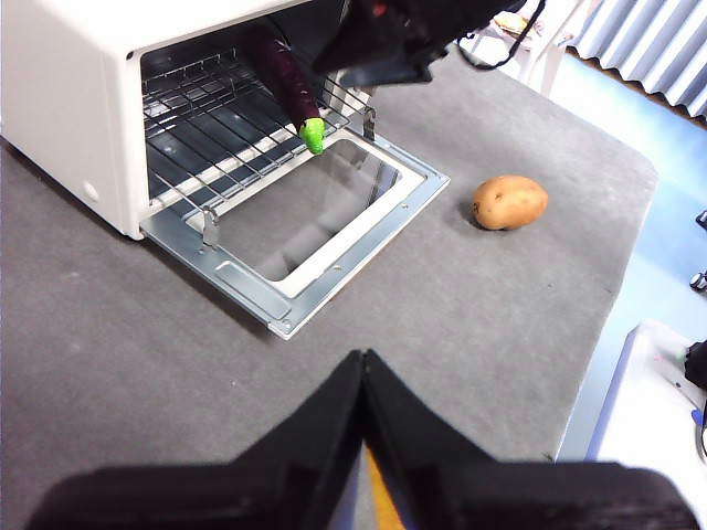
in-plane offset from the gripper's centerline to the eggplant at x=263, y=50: Left 94 mm, then up 95 mm.
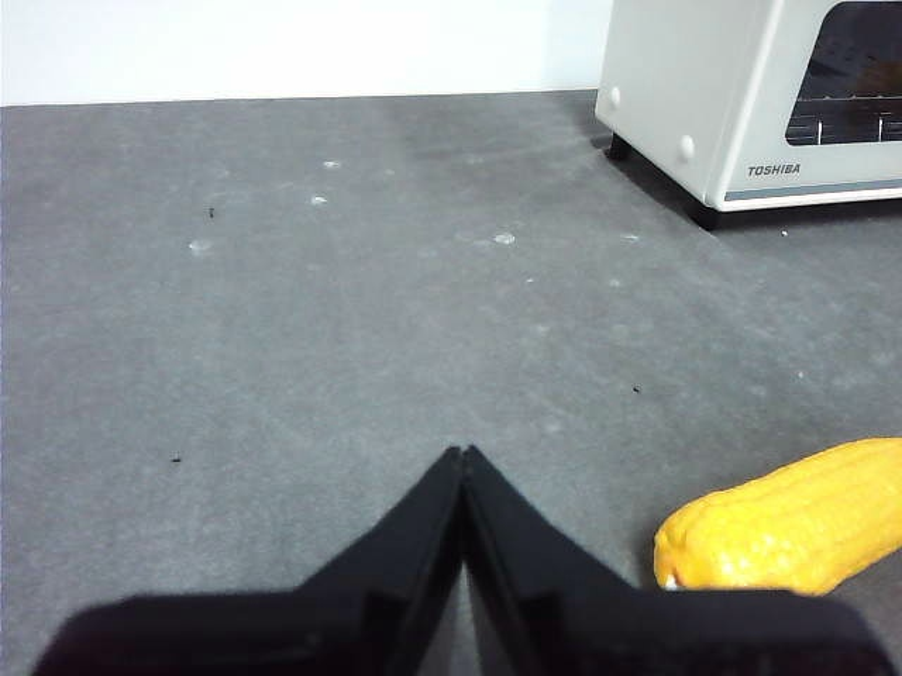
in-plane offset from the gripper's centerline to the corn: Right 113 mm, then down 61 mm.
